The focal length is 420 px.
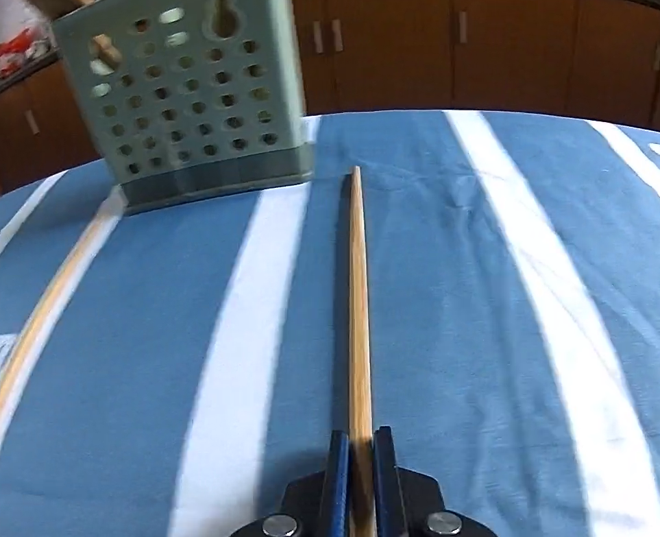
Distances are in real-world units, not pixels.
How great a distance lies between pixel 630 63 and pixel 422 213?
1502 mm

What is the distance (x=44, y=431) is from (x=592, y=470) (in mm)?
215

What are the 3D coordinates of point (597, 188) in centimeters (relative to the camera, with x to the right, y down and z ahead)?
(16.8, -5.8, 23.0)

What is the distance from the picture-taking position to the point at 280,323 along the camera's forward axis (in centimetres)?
17.2

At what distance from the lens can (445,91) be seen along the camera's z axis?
1.29 m

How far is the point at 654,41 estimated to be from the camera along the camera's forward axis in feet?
3.29

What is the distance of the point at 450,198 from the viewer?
0.23 m

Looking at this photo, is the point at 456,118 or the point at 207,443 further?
the point at 456,118

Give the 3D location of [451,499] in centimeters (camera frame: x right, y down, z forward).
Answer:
(3.6, 6.8, 10.8)

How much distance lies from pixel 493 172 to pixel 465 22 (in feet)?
3.86

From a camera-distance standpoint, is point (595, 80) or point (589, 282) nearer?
point (589, 282)

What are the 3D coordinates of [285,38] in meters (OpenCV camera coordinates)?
(-0.026, -0.126, 0.206)

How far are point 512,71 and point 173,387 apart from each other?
143.5 cm

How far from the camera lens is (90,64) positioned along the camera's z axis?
198 mm

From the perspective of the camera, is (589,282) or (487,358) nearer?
(487,358)

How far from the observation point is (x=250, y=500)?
0.12 metres

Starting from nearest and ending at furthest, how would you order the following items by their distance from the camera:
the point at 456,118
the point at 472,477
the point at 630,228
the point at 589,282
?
the point at 472,477
the point at 589,282
the point at 630,228
the point at 456,118

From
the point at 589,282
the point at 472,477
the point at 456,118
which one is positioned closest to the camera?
the point at 472,477

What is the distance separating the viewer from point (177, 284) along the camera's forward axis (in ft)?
0.67

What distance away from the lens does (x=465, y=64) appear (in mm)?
1217

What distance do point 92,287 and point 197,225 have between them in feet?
0.24

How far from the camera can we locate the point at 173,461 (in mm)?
130
